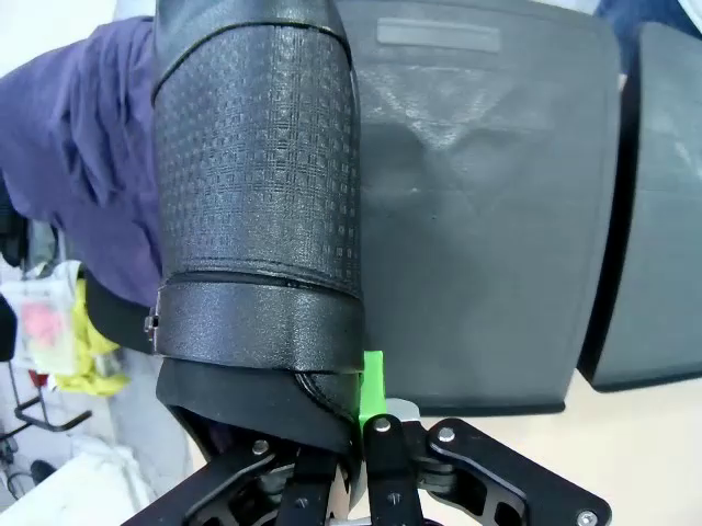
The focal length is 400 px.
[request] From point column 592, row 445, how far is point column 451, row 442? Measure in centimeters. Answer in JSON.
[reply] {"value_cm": 30.9}
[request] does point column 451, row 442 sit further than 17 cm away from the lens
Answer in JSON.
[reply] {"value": false}
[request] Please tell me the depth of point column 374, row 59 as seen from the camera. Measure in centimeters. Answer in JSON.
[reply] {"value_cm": 17.9}
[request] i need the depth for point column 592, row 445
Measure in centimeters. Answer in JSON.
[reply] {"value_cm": 30.2}
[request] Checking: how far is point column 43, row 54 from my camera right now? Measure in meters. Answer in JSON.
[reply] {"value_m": 0.450}
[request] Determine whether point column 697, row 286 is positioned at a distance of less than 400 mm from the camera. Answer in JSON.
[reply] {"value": true}
